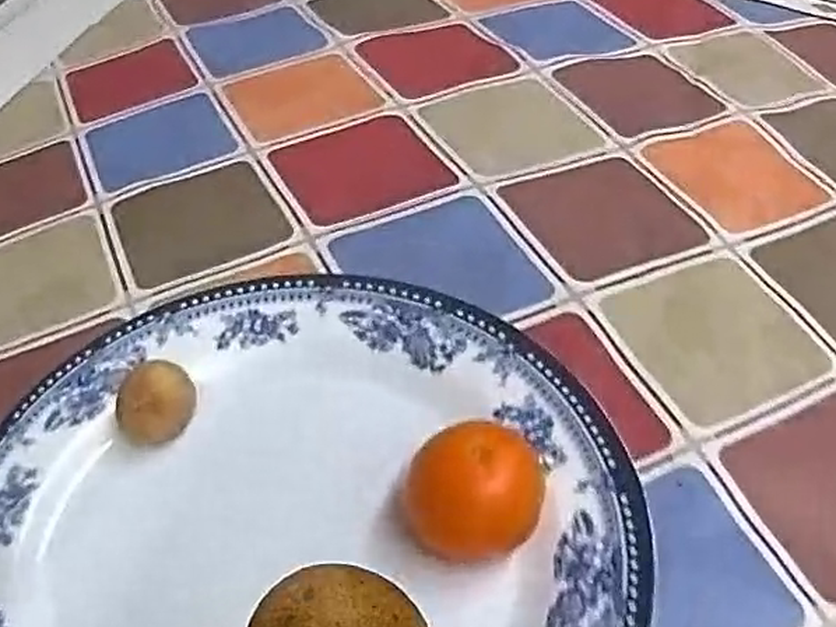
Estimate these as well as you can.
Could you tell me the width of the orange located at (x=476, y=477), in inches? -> 1.6 in
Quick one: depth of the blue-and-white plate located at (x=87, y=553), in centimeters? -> 26.6 cm
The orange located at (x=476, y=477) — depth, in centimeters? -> 23.3 cm
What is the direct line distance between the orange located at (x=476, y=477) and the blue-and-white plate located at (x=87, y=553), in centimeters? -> 12.5 cm
